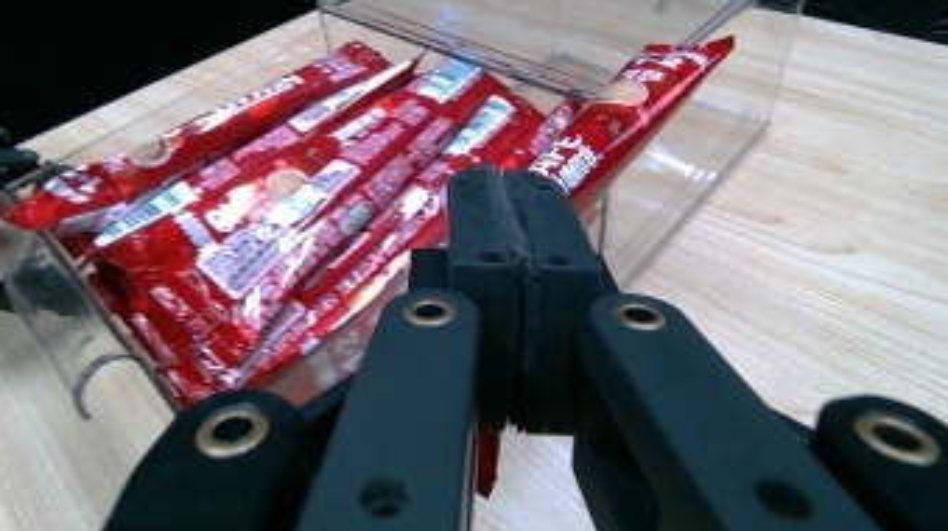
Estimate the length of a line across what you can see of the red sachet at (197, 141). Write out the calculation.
Real size ≈ 14.4 cm
Endpoints: (25, 228), (375, 53)
Size in the image = √((375 - 25)² + (228 - 53)²) = 391 px
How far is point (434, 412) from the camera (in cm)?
5.7
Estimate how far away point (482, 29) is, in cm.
37.6
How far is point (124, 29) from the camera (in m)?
1.095
